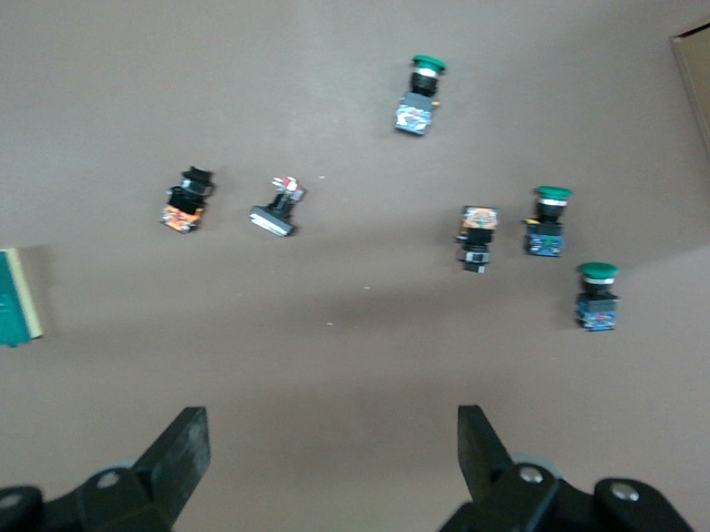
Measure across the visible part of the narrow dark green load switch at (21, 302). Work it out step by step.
Real span ≈ 10.1 cm
Endpoints: (21, 264), (21, 343)
Apparent span = 343 − 264 = 79 px
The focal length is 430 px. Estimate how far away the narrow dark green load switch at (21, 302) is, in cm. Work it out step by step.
Depth = focal length × real span / apparent span = 430 × 10.1 / 79 = 55.0 cm
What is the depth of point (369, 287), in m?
0.54
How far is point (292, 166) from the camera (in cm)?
51.0
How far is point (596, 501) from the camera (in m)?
0.10
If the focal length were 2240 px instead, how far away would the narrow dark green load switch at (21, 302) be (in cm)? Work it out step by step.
Depth = focal length × real span / apparent span = 2240 × 10.1 / 79 = 286.4 cm
